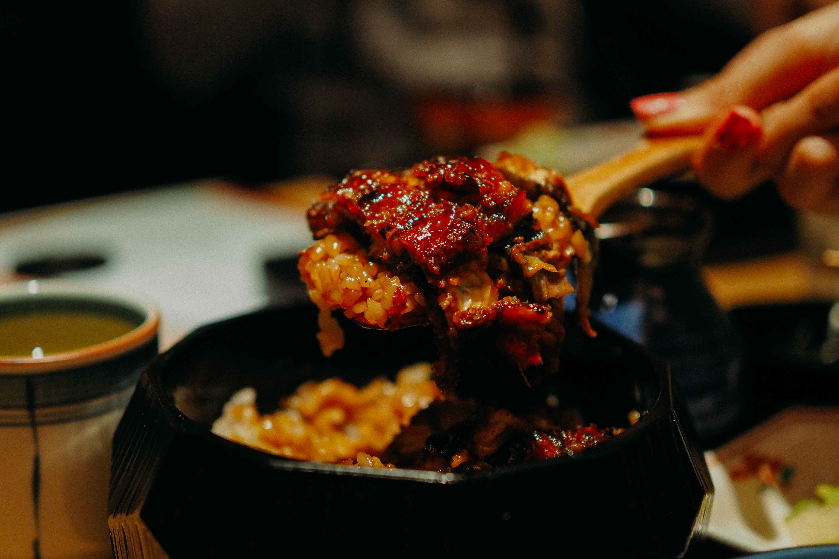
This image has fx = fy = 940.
If you measured from the camera, would the bowl rim at column 399, row 473 or the point at column 20, row 311 be closer? Tell me briefly.
Answer: The closer one is the bowl rim at column 399, row 473.
Estimate how far from the lens the point at column 71, row 313 is. A rough figure will do. Tell me briefly.
Answer: Roughly 353 millimeters.
what is distance of the point at column 481, row 322 to the camera
A rough figure will do. Tell me briefly.
Answer: I'd say 274 millimeters.
Distance of the point at column 470, row 225 from the lens? A rough figure will do. Tell me briefly.
Answer: Maybe 281 millimeters.
